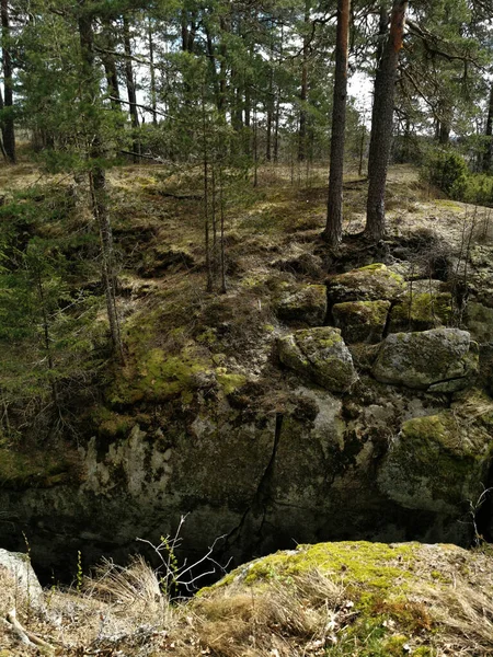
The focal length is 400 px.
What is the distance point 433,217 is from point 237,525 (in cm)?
994

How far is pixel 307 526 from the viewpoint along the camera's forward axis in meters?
7.24

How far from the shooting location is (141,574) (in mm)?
4441

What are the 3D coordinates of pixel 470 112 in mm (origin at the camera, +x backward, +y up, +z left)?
(-10859, 5833, -6039)

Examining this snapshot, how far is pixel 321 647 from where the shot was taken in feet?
9.46

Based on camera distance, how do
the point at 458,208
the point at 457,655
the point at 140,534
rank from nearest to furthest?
the point at 457,655 < the point at 140,534 < the point at 458,208

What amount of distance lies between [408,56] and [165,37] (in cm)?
1688

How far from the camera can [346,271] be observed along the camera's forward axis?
10602mm

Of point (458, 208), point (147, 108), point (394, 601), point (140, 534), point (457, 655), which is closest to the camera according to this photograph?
point (457, 655)

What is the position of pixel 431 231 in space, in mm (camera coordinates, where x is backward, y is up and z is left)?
(-11016, 2651, -5048)

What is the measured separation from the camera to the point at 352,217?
12.3 meters

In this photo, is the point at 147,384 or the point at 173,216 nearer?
the point at 147,384

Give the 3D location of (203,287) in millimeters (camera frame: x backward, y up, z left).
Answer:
(-10367, 1057, 1114)

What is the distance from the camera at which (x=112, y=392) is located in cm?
831

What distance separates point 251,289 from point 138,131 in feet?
13.9

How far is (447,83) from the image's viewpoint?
1081 cm

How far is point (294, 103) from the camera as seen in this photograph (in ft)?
50.6

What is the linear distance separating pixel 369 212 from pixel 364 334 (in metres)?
3.93

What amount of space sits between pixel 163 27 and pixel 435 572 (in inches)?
908

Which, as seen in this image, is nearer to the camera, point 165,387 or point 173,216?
point 165,387

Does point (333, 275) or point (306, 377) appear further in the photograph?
point (333, 275)

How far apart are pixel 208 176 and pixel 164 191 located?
4633 mm

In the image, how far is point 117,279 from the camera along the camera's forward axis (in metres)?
10.7
